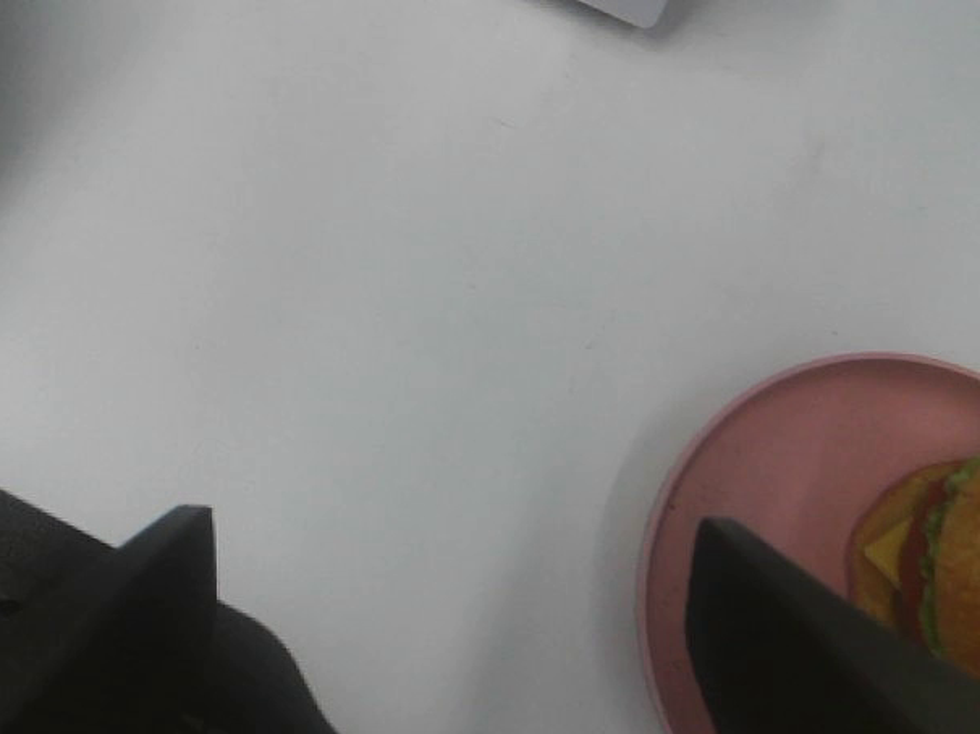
the burger near (940, 558) along-axis offset from fingertips ... 12.5 centimeters
the burger near (940, 558) L-R distance from jaws ... right by 16.1 centimeters
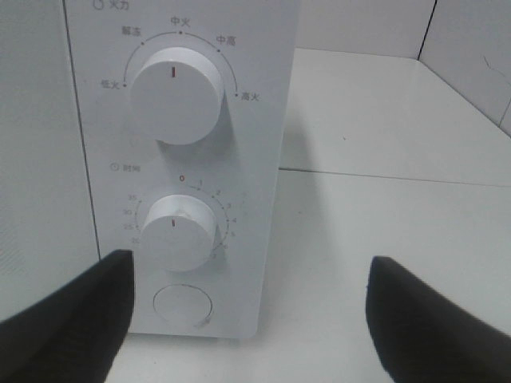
the knobs near (176, 91) along-axis offset from fingertips ... 6.0 centimeters
the knobs near (176, 91) L-R distance from jaws ... left by 3.0 centimeters
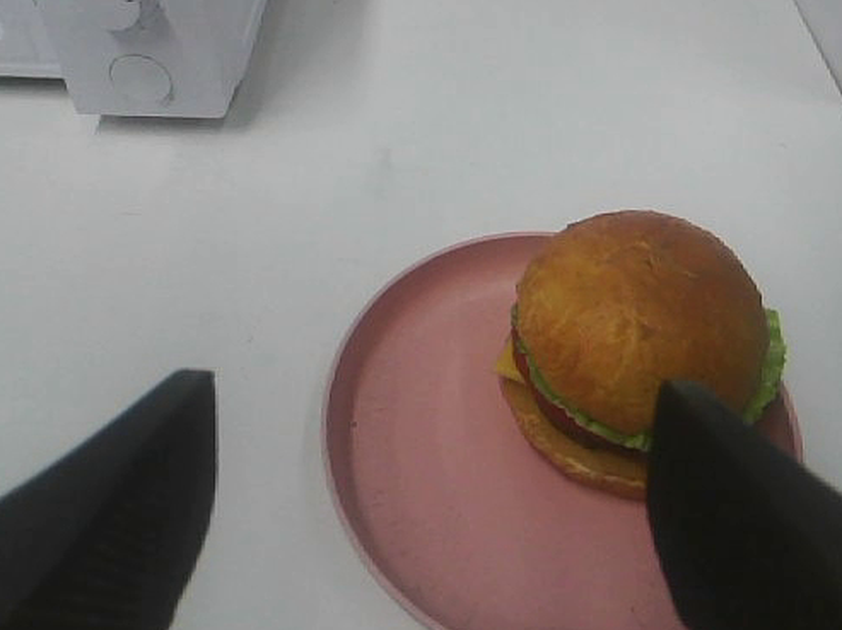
the burger along-axis offset from fingertips ... 17.5 centimeters
the burger L-R distance from jaws ... right by 7.8 centimeters
